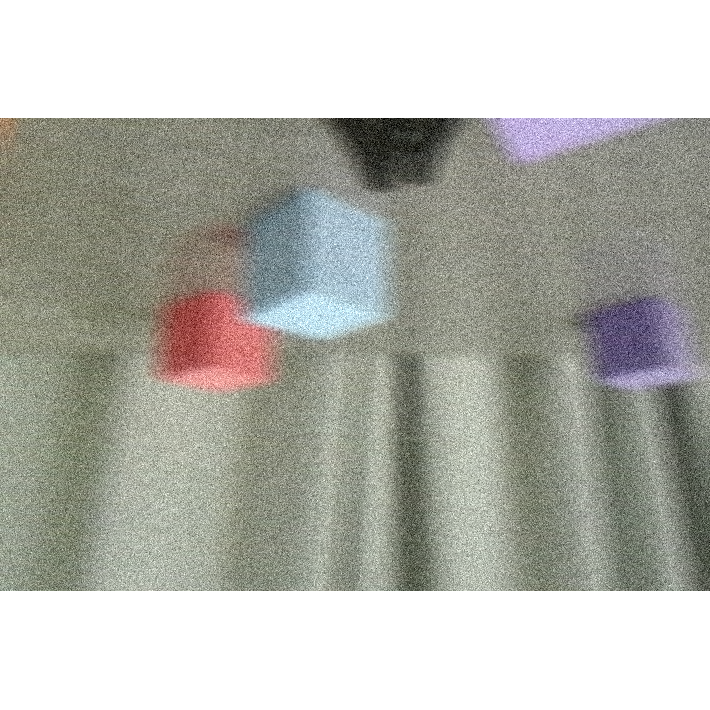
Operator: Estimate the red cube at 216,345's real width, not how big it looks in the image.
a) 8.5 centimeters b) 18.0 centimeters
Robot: a
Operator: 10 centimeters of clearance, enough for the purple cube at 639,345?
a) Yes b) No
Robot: a
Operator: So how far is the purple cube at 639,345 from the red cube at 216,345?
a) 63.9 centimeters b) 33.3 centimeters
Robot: b
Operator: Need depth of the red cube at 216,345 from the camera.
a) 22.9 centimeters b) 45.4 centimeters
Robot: b
